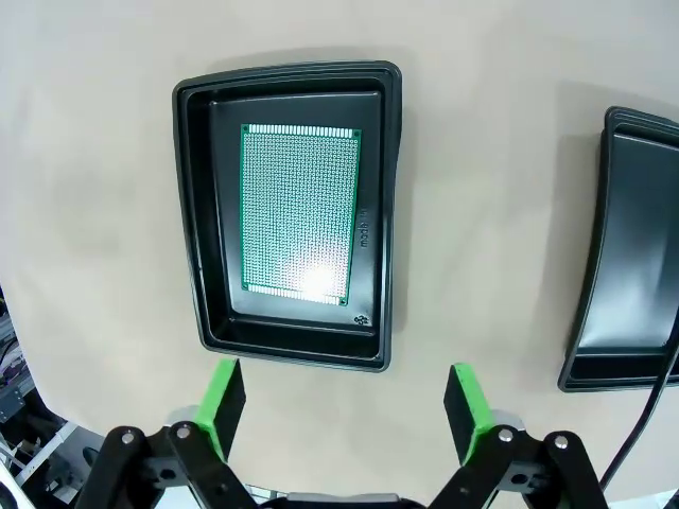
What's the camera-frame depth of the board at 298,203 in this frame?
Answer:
About 24.7 centimetres.
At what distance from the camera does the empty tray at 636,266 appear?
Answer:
About 21.4 centimetres.
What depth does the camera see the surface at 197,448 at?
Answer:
About 8.8 centimetres.
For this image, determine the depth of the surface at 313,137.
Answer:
About 23.0 centimetres.
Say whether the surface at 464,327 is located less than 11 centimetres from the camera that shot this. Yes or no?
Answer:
No.
